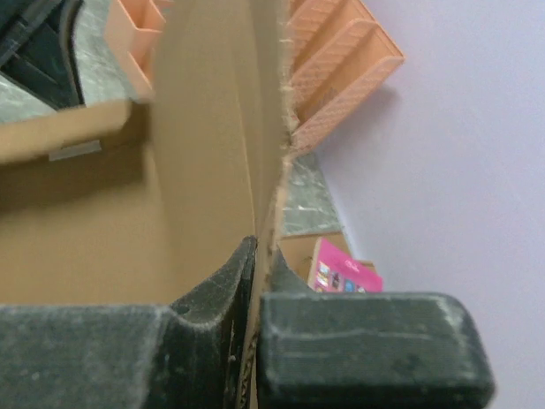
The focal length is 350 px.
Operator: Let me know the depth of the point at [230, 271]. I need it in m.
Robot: Somewhere near 0.104m.
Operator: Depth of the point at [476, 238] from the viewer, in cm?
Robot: Looks like 51.8cm.
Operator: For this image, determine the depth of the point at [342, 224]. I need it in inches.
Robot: It's 28.1in away.
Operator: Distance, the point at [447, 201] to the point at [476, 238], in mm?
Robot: It comes to 73mm.
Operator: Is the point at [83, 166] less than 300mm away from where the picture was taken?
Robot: No
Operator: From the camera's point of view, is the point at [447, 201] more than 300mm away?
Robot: Yes
